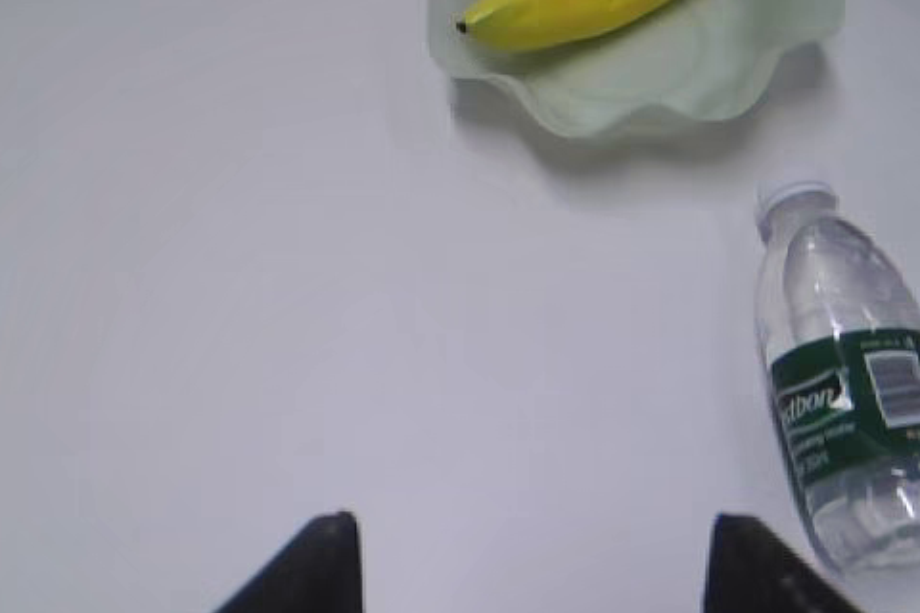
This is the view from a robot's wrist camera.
Scanning the photo from right to left, which object comes up first: the bottle at (884, 474) or the banana?
Answer:
the bottle
If the camera were focused on the bottle at (884, 474), would switching to the banana mean focusing farther away?
Answer:
yes
Reading the image from its top edge downward, does the bottle at (884, 474) come before the banana?
Answer:
no
Suppose the banana and the bottle at (884, 474) were shifted, keeping their distances from the camera, so it looked straight through both. Which would be in front, the banana or the bottle at (884, 474)?
Answer:
the bottle
In the camera view, does sliding the bottle at (884, 474) away from the banana mean moving it left or right?
Answer:
right
Does a band rising from the image's bottom edge touch the banana before it touches the bottle at (884, 474)?
Answer:
no
